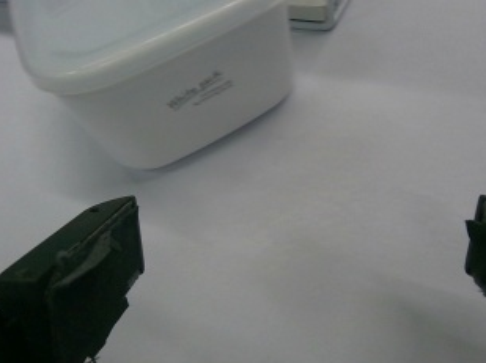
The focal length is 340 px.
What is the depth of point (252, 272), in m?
0.138
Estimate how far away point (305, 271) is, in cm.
13.4
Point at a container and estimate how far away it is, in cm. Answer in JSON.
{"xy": [165, 69], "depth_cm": 13.3}
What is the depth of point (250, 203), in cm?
15.6
